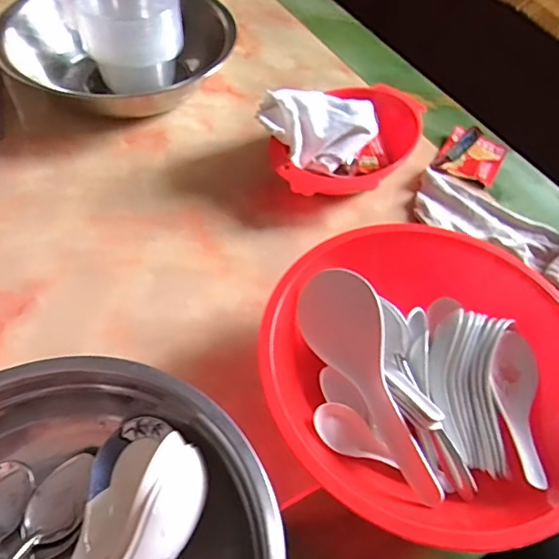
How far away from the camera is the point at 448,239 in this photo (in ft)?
1.486

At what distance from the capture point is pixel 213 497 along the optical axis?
1.129 feet

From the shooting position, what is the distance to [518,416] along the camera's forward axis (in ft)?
1.301

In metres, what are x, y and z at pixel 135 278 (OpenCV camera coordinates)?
(-0.137, -0.001, 0.491)

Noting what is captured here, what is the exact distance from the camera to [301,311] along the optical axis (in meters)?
0.419

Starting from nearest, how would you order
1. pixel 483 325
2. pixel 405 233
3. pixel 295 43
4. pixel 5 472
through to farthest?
pixel 5 472 < pixel 483 325 < pixel 405 233 < pixel 295 43

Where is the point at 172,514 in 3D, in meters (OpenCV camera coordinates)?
(-0.065, 0.143, 0.314)

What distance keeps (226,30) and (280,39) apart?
127 mm

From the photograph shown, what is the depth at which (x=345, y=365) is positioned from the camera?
395 mm

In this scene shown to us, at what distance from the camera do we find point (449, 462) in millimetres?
382

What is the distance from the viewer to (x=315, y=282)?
416 mm

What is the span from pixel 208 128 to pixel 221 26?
0.145m

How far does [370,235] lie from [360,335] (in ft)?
0.387

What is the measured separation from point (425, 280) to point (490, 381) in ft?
0.364

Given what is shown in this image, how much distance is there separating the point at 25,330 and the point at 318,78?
1.657ft

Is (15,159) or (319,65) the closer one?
(15,159)

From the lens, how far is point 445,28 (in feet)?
3.688

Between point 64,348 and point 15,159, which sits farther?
point 15,159

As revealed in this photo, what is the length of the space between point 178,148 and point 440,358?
0.377 m

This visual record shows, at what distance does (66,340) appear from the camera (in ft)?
1.464

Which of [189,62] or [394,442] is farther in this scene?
[189,62]

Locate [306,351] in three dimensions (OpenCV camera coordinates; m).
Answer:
(0.021, 0.058, 0.413)

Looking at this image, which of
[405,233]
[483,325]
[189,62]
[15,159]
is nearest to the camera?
[483,325]
